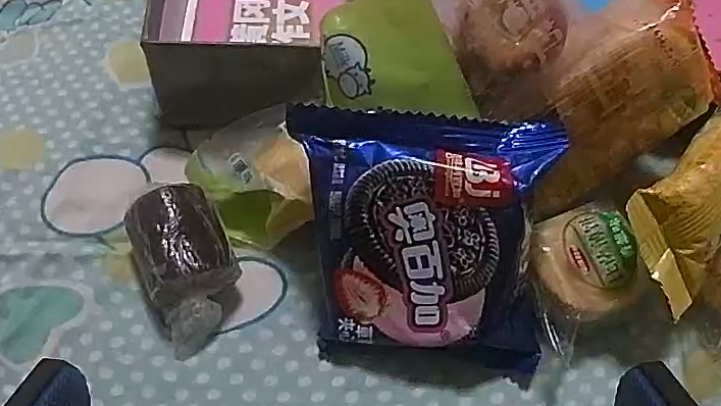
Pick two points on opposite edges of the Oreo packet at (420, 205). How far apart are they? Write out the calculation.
Real size ≈ 6.1 cm
Edge pixels: (411, 346), (427, 115)
Size in the image = √((427 - 411)² + (346 - 115)²) = 232 px
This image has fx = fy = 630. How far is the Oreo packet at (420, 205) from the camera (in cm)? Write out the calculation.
Depth = focal length × real size / size in the image = 630 × 6.1 / 232 = 16.6 cm
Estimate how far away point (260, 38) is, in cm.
22.8
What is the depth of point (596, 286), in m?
0.171
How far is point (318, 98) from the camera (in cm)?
20.0
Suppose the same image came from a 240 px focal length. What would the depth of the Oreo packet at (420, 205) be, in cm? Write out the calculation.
Depth = focal length × real size / size in the image = 240 × 6.1 / 232 = 6.3 cm
